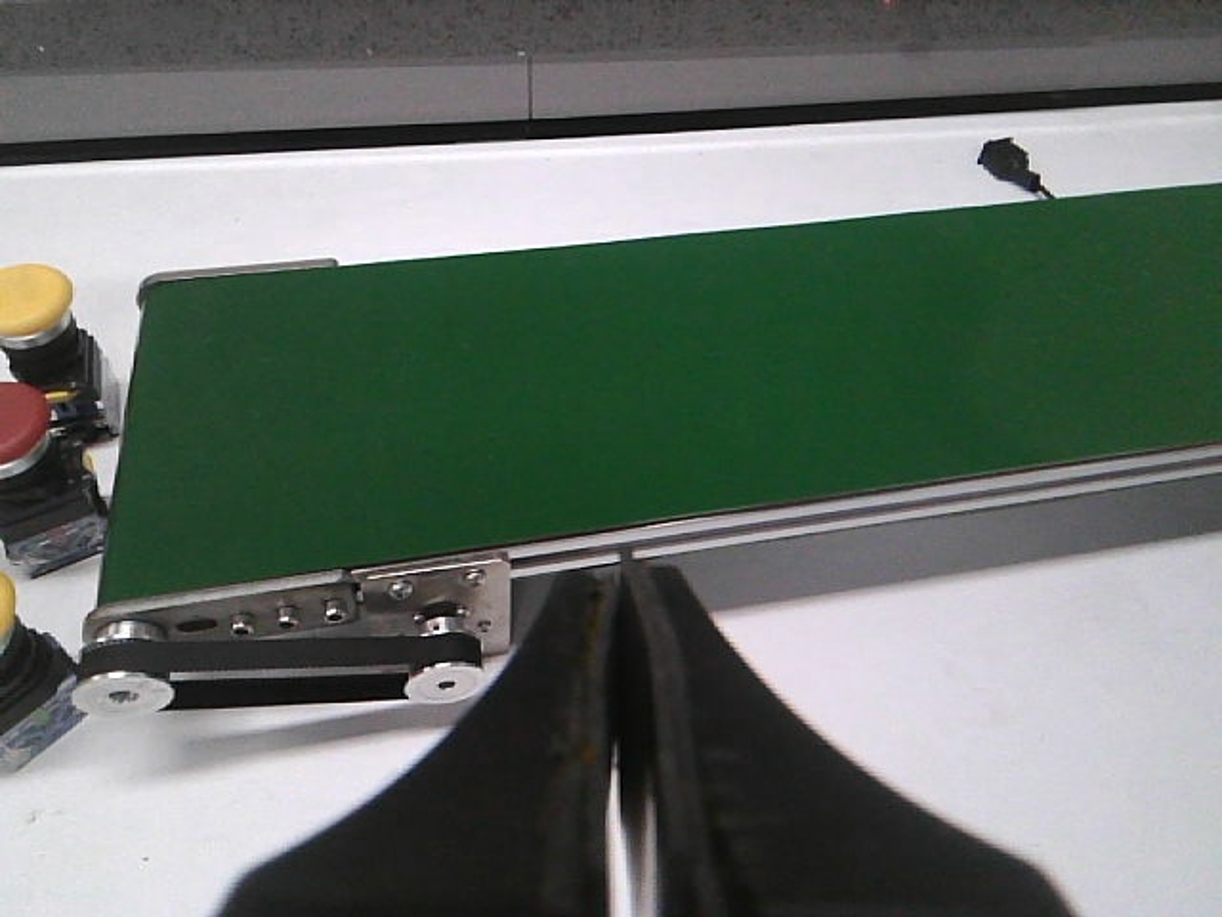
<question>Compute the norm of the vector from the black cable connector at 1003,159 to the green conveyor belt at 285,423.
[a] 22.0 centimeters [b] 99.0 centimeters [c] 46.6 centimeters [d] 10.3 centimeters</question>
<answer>c</answer>
